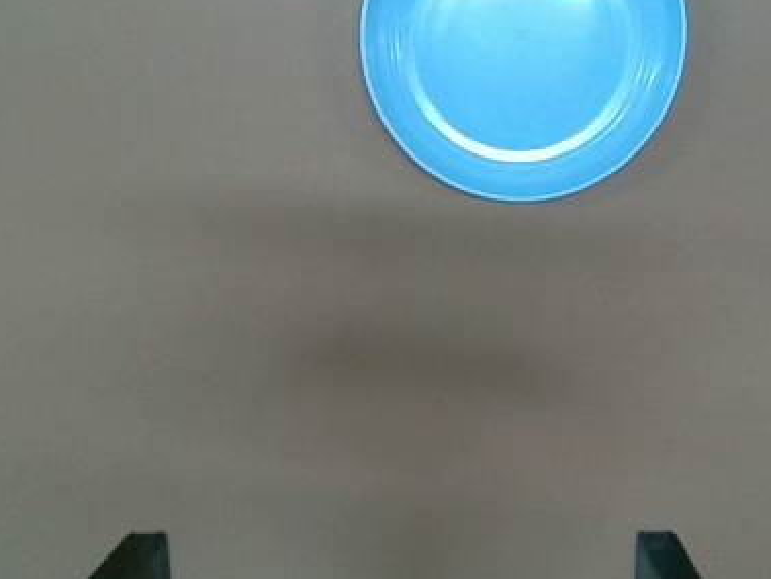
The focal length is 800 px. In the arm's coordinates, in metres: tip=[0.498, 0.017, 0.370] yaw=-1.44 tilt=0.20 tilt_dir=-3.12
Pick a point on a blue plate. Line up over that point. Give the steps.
Blue plate: at (524, 29)
Where the gripper would land: (448, 188)
Error right in the image ≈ 0.050 m
Error up in the image ≈ 0.096 m
Image right, in the arm's axes = (cos(yaw), sin(yaw)) = (cos(-1.44), sin(-1.44)) = (0.130, -0.991)
Image up, in the arm's axes = (-sin(yaw), cos(yaw)) = (0.991, 0.130)
Move = error right × image right + error up × image up = 0.050 × (0.130, -0.991) + 0.096 × (0.991, 0.130) = (0.102, -0.037) m
Target = tip + move = (0.498, 0.017) + (0.102, -0.037) = (0.600, -0.020) m
Length of the move = √(0.102² + (-0.037)²) = 0.109 m
Lined up before the move (within 0.02 m)? 0.109 ≥ 0.02, so no
